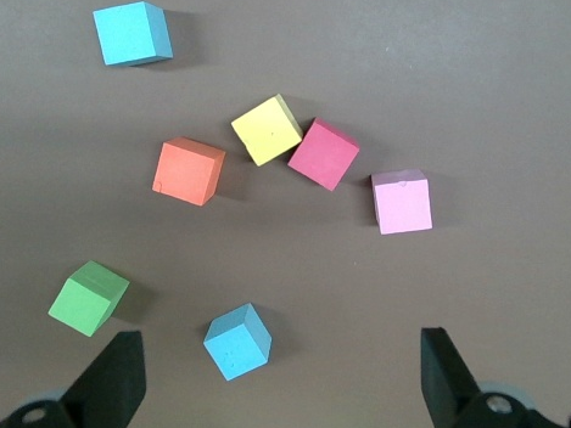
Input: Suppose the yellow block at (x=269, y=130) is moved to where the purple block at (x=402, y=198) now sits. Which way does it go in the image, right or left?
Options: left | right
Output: right
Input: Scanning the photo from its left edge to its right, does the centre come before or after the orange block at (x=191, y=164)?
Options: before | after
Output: after
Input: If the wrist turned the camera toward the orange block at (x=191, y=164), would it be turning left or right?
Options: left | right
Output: left
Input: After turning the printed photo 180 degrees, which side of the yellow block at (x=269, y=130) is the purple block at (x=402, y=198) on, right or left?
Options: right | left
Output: left
